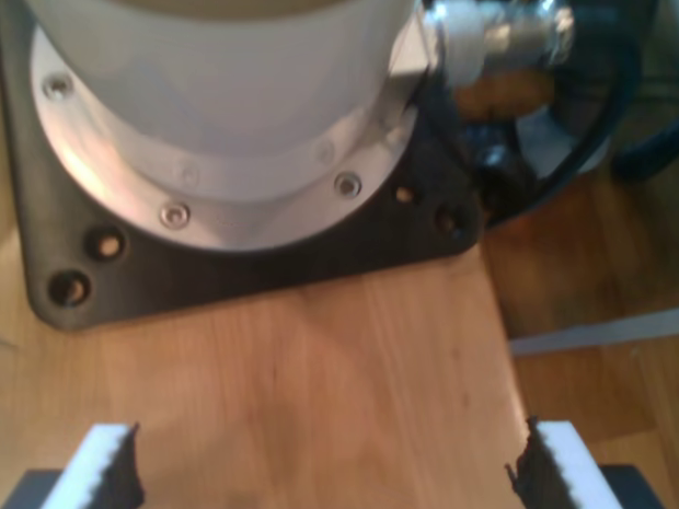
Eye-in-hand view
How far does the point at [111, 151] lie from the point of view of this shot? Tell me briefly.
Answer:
It's about 0.163m away.
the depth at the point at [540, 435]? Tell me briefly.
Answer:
The depth is 0.120m.
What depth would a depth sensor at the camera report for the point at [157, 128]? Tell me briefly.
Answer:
That's 0.126m.
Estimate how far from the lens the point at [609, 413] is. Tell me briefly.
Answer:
That's 1.012m.
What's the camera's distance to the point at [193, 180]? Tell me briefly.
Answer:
The depth is 0.153m.
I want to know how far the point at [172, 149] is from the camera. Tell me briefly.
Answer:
That's 0.138m.
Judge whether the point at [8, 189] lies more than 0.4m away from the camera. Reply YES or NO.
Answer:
NO.
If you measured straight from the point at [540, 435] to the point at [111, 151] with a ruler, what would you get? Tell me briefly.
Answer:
That's roughly 0.116m.
